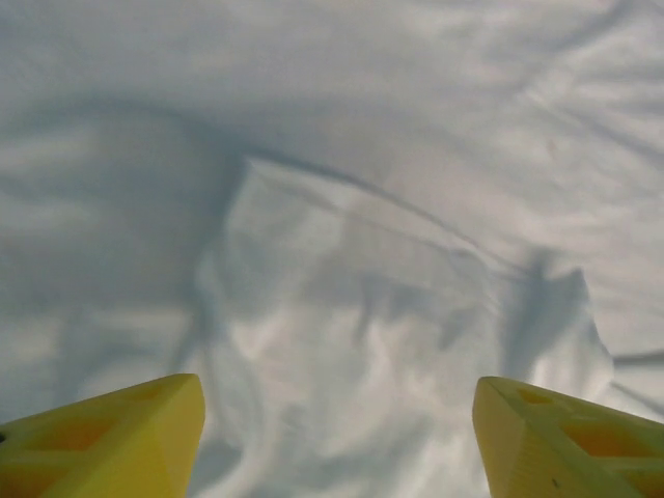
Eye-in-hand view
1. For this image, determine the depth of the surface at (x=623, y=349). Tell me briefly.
About 20.5 cm from the camera.
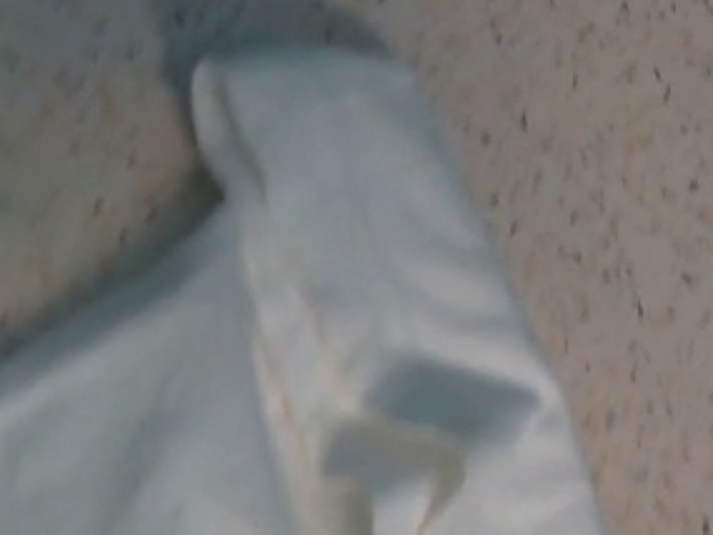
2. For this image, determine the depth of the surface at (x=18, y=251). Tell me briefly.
About 17.3 cm from the camera.
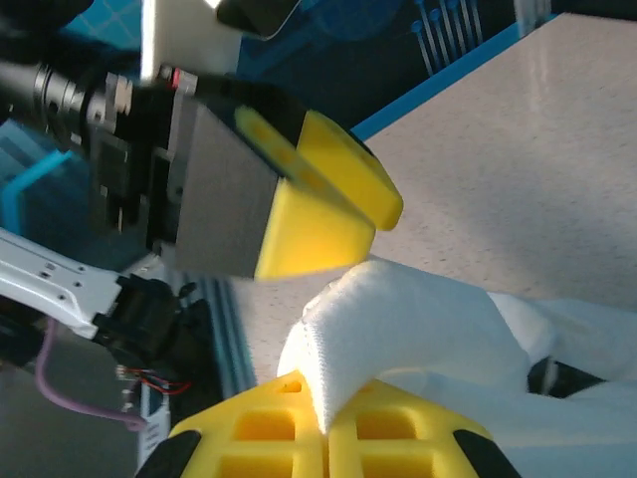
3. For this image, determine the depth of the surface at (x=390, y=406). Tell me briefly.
About 7.1 cm from the camera.
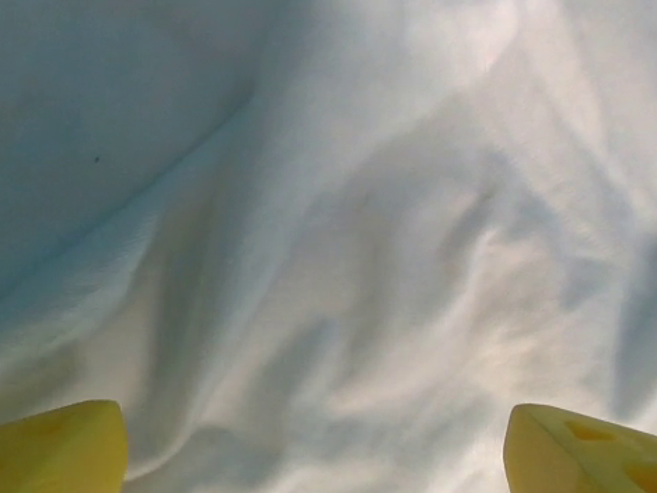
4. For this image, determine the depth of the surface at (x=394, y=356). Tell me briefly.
About 14.7 cm from the camera.
